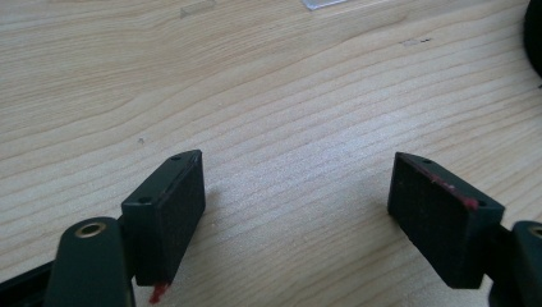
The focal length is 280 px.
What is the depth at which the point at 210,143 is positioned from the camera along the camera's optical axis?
0.164 meters

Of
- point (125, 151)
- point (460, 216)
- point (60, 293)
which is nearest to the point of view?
point (60, 293)

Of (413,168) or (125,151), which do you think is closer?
(413,168)

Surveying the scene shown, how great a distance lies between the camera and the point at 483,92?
19.6 cm

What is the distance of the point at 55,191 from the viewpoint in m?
0.142

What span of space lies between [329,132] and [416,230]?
0.283 ft

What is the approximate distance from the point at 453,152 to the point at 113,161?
20.2cm

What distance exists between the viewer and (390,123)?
180 millimetres

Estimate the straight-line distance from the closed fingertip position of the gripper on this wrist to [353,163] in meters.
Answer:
0.066

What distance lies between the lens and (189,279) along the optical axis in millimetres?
129

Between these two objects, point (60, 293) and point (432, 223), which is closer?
point (60, 293)

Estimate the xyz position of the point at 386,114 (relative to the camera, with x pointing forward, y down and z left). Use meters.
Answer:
(0.183, -0.026, -0.076)

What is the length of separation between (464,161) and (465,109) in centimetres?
4.2

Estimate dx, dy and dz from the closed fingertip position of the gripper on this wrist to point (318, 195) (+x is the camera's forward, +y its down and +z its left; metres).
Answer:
(0.042, 0.016, -0.017)

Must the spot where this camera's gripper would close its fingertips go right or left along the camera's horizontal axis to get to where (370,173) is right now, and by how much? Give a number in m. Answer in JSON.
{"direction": "right", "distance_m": 0.049}

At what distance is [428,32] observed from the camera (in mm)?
219

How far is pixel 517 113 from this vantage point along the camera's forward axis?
7.45 inches

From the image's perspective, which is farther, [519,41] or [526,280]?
[519,41]

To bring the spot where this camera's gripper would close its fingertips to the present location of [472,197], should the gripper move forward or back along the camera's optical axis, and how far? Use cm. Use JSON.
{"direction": "back", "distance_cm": 3.7}

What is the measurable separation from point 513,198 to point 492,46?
128mm

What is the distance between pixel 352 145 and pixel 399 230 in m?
0.056

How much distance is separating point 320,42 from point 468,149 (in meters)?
0.124

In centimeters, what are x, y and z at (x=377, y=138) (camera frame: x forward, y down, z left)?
(17.5, -0.9, -6.7)

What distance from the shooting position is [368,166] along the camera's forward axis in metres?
0.166

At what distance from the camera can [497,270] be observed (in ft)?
0.237

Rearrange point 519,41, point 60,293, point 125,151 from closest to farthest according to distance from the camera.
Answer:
point 60,293, point 125,151, point 519,41

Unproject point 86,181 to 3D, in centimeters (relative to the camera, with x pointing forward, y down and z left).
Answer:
(14.5, 1.4, 9.7)
